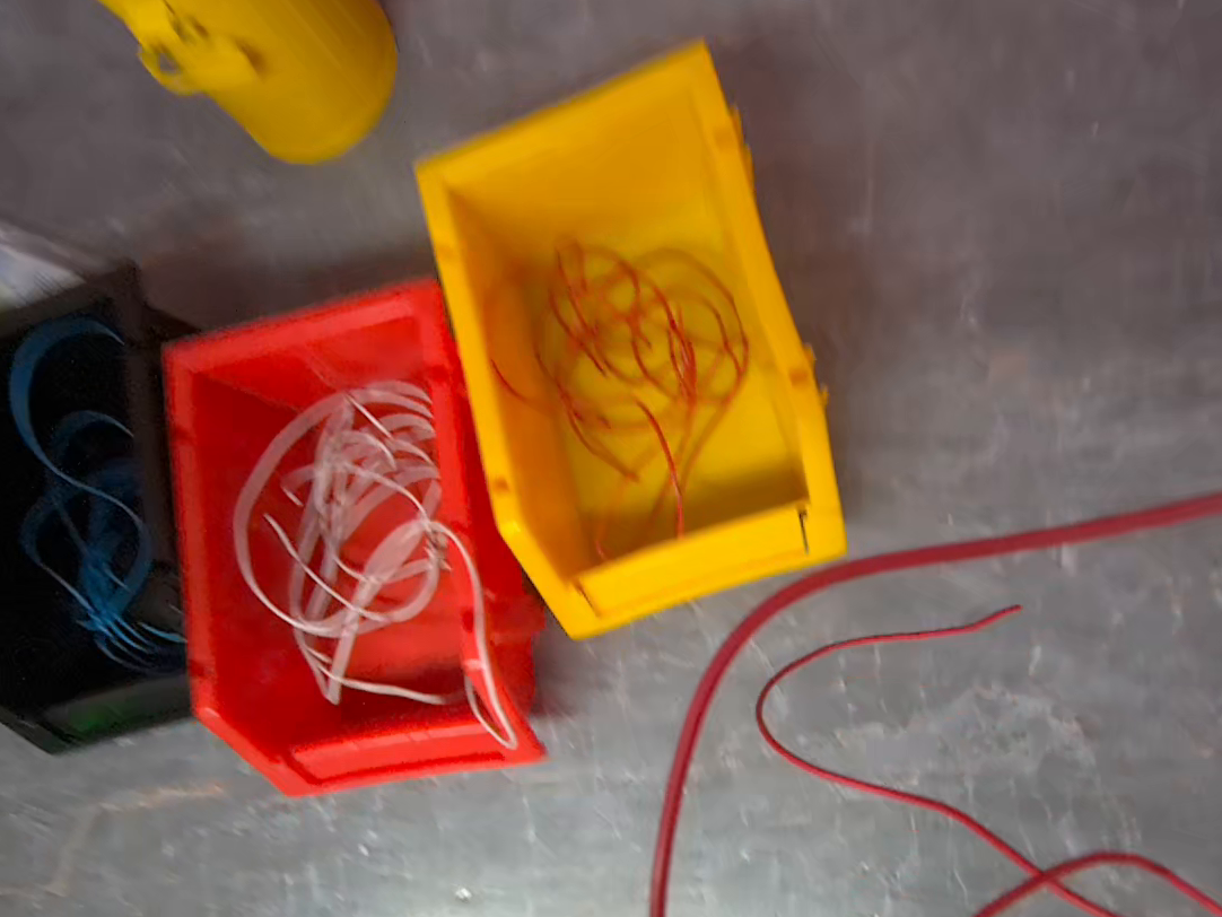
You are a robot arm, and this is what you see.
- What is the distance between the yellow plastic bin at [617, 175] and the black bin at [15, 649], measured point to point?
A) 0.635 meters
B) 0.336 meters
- B
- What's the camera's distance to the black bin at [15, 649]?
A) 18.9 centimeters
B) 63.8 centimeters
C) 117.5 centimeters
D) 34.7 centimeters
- D
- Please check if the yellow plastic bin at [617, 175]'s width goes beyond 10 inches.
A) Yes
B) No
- B
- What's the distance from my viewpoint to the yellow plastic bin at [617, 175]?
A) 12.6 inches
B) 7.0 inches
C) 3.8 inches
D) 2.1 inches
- A
